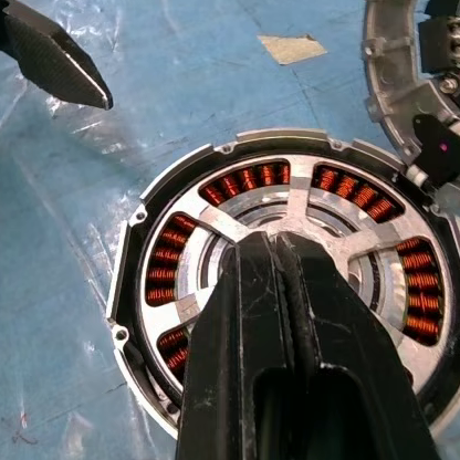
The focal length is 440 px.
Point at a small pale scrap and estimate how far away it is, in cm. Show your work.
Pixel: (288, 50)
Edge pixels: (268, 50), (324, 49)
Apparent size = √((324 - 268)² + (50 - 49)²) = 56 px
Actual size ≈ 2.7 cm
Depth = focal length · actual size / apparent size = 440 · 2.7 / 56 = 21.2 cm
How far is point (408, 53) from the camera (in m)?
0.117
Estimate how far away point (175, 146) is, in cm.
18.8
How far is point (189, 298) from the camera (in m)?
0.112
